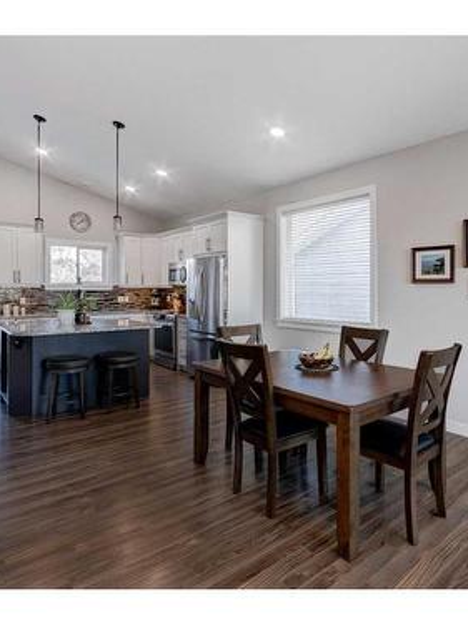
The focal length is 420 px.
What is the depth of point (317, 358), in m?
2.90
